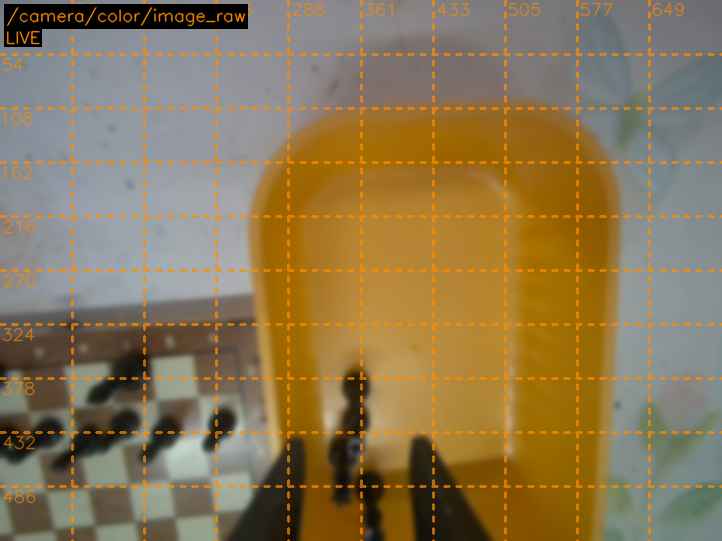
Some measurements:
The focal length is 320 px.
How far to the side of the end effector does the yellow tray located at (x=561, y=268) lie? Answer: Right: 4.4 inches.
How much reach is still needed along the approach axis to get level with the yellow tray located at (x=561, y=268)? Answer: 3.6 inches.
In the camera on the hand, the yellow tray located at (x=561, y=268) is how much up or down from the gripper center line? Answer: Up: 0.5 inches.
